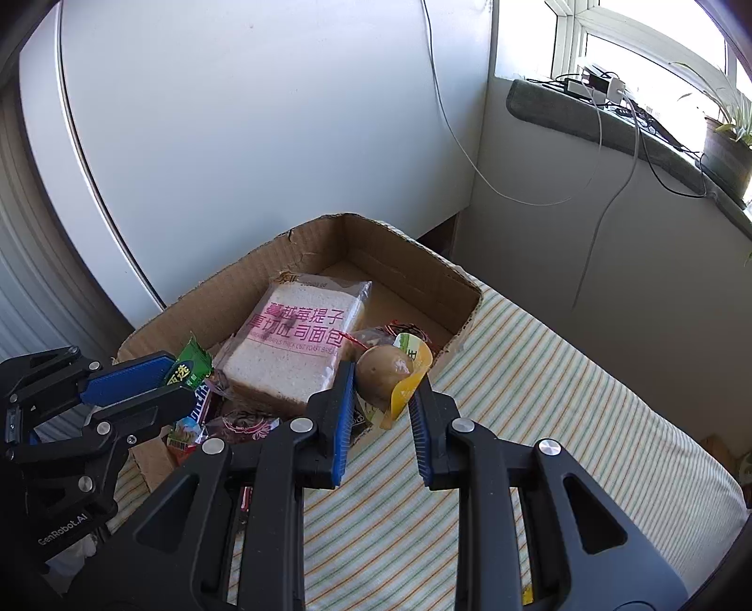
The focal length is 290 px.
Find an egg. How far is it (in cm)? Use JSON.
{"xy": [382, 368], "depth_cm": 9.7}
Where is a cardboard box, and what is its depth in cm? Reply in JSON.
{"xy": [416, 287], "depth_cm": 25.5}
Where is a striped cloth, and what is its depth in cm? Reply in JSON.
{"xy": [382, 535], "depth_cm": 14.1}
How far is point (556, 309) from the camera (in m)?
0.566
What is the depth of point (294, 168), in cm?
28.3
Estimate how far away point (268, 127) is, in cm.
23.2
